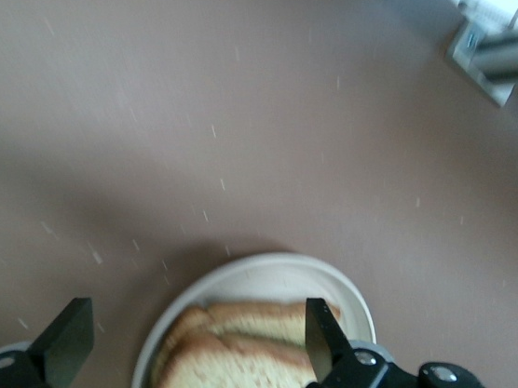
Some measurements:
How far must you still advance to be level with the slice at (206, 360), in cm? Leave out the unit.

9.3

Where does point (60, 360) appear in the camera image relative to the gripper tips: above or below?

below

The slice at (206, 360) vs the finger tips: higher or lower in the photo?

lower

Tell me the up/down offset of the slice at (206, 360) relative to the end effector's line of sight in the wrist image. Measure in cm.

8.8 down

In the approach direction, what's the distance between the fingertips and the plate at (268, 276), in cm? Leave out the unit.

12.3

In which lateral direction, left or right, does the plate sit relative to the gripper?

right

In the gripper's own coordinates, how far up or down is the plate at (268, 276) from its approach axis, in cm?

3.6 down

